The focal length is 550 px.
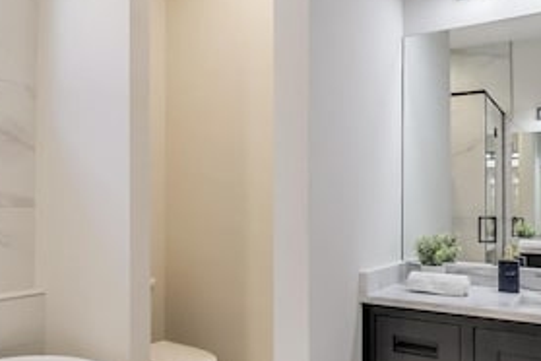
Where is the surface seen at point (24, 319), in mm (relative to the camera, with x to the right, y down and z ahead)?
(-1209, 679, 2488)

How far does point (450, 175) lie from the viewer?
2.70 metres

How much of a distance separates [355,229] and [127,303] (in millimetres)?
1026

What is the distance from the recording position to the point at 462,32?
2.68 metres

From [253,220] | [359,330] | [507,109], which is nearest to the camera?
[359,330]

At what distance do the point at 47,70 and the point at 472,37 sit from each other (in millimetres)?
2003

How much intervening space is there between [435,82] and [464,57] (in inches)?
6.2

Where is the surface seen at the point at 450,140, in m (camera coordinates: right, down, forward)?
(0.81, -0.17, 2.71)

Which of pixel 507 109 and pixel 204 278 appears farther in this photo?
pixel 204 278

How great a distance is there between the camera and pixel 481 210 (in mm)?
2651

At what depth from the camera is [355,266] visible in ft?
7.35

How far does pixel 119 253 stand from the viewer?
2355 millimetres

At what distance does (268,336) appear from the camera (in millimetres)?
3148

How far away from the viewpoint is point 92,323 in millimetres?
2424

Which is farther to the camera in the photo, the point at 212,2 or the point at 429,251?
the point at 212,2

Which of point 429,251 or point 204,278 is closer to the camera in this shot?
point 429,251

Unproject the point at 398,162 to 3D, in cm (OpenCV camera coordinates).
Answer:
(58, -8, 272)

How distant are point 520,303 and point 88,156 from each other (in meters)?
1.89

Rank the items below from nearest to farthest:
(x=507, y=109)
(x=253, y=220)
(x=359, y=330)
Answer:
(x=359, y=330) < (x=507, y=109) < (x=253, y=220)

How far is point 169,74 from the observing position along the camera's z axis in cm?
358

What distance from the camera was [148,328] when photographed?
2.41m

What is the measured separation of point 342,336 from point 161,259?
171cm

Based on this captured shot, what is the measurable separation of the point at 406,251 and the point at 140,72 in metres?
1.50
